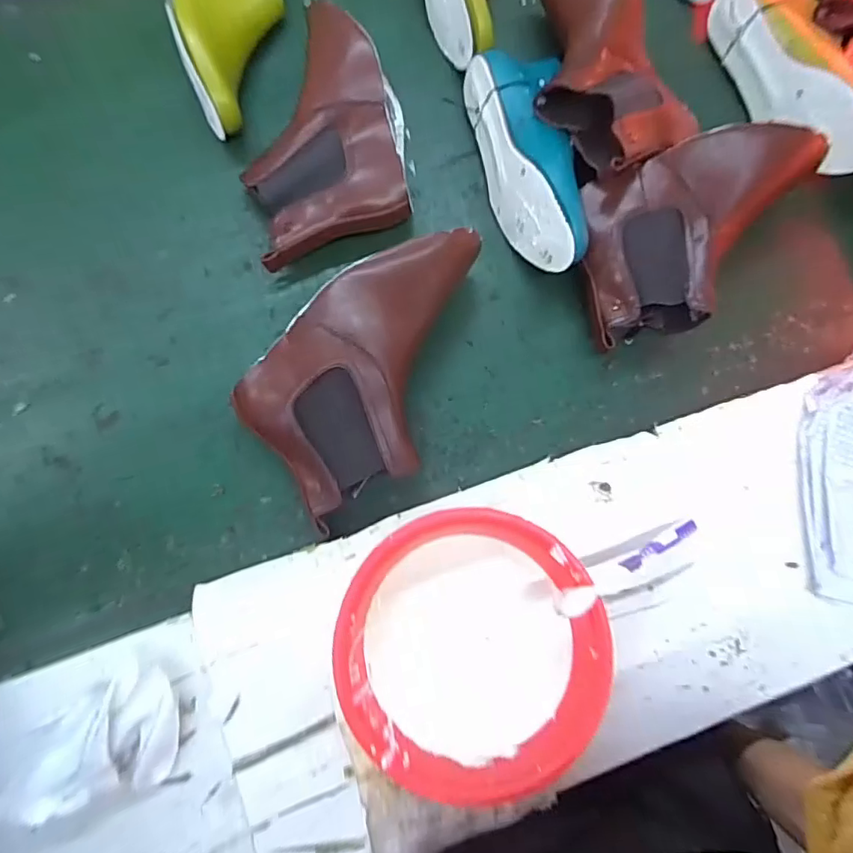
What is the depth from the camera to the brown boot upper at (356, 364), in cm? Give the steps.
Opposite edges: (239, 421), (480, 239)
Physical size parallel to the image plane ~ 27.0 cm
Size in pixels = sqrt((480 - 239)**2 + (421 - 239)**2) = 302 px
Focal length ~ 540 px
Distance from the camera = focal length * physical size / size in pixels = 540 * 27.0 / 302 = 48.3 cm
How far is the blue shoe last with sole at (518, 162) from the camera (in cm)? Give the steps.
Opposite edges: (506, 52), (545, 272)
Physical size parallel to the image plane ~ 22.5 cm
Size in pixels = sqrt((545 - 506)**2 + (272 - 52)**2) = 223 px
Distance from the camera = focal length * physical size / size in pixels = 540 * 22.5 / 223 = 54.5 cm
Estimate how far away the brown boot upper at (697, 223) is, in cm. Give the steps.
Opposite edges: (581, 263), (826, 153)
Physical size parallel to the image plane ~ 26.1 cm
Size in pixels = sqrt((826 - 581)**2 + (263 - 153)**2) = 269 px
Distance from the camera = focal length * physical size / size in pixels = 540 * 26.1 / 269 = 52.4 cm
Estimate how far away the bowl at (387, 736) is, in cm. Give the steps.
Opposite edges: (473, 507), (473, 807)
Physical size parallel to the image plane ~ 22.7 cm
Size in pixels = 807 - 507 = 300 px
Distance from the camera = focal length * physical size / size in pixels = 540 * 22.7 / 300 = 40.9 cm
